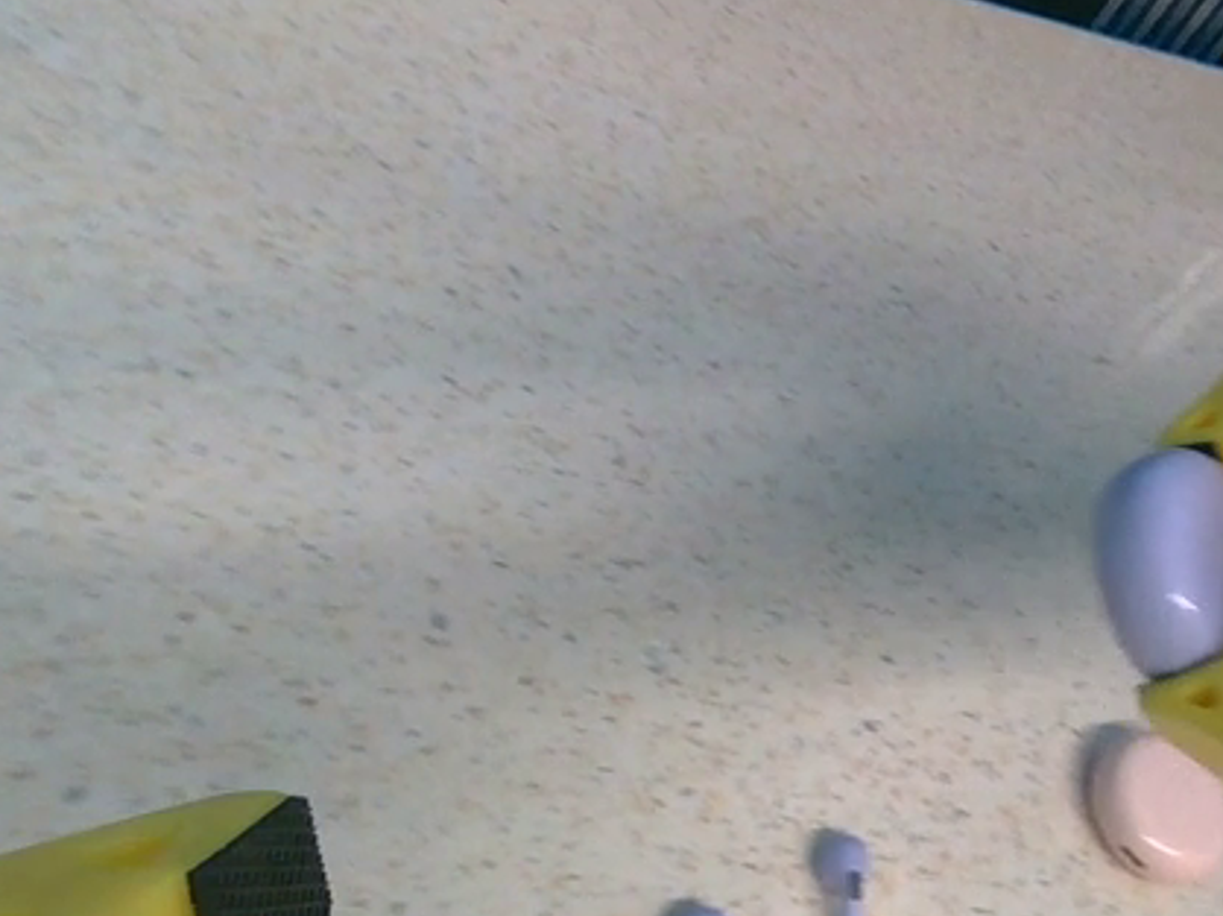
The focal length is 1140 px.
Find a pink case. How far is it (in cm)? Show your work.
Pixel: (1154, 806)
Opposite edges: (1099, 766), (1222, 865)
Size in pixels = √((1222 − 1099)² + (865 − 766)²) = 158 px
Actual size ≈ 4.8 cm
Distance from the camera = focal length × actual size / size in pixels = 1140 × 4.8 / 158 = 34.6 cm
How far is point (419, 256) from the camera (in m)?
0.395
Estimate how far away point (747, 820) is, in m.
0.325
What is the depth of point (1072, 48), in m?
0.714
